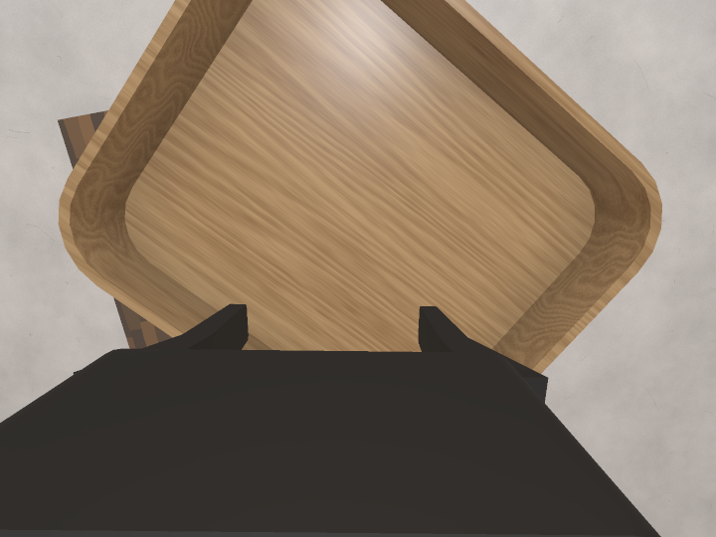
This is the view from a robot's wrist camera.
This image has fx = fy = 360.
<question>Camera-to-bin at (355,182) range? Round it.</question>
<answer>25 centimeters</answer>
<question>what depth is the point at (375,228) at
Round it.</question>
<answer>26 centimeters</answer>
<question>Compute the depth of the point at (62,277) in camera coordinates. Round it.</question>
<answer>27 centimeters</answer>
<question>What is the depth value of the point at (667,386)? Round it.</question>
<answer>29 centimeters</answer>
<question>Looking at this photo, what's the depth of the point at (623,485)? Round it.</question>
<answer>31 centimeters</answer>
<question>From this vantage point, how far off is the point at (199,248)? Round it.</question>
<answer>26 centimeters</answer>
